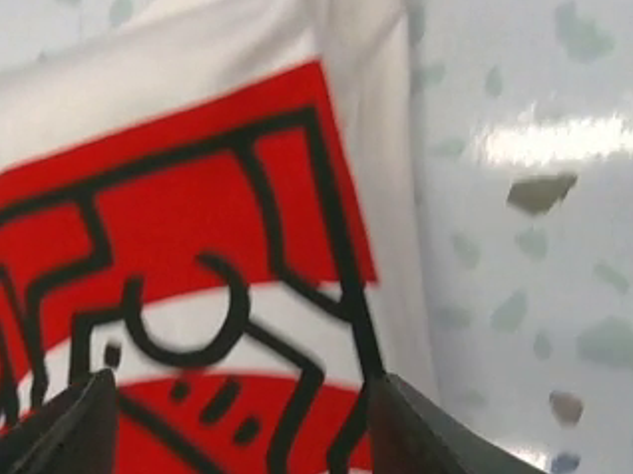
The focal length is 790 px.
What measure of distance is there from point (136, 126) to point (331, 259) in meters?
0.074

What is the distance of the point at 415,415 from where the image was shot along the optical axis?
0.390 feet

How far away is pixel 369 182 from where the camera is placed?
258 millimetres

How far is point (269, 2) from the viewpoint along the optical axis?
8.94 inches

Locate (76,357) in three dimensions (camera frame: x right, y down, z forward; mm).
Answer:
(-80, 40, 253)

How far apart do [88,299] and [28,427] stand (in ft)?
0.493

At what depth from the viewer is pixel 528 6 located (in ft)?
0.787

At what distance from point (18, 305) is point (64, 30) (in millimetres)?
106

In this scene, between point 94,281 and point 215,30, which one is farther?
point 94,281

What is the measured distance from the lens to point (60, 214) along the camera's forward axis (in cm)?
25.4

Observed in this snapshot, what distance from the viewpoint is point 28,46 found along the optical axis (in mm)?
300

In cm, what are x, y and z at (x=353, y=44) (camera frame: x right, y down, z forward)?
(1.1, -6.1, 25.7)

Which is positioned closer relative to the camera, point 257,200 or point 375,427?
point 375,427

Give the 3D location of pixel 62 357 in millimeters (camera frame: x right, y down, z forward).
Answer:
(-85, 40, 254)

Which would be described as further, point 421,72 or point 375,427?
point 421,72

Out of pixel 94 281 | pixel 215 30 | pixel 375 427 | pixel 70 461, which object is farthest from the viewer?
pixel 94 281

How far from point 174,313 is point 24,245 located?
58 mm

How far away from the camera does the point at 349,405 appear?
0.230 meters

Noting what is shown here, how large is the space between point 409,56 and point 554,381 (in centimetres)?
10.9

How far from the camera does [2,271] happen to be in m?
0.265

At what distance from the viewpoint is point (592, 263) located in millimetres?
237

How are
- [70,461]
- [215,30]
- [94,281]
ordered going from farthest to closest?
[94,281] → [215,30] → [70,461]

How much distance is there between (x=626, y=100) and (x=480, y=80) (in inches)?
1.61
